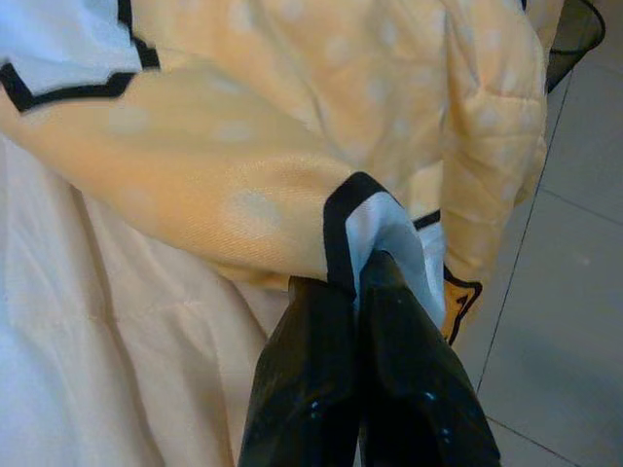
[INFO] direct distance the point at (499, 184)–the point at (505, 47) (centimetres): 7.9
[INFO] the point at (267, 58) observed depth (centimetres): 13.8
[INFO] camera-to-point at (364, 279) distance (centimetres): 7.4
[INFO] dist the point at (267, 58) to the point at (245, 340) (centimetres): 9.6
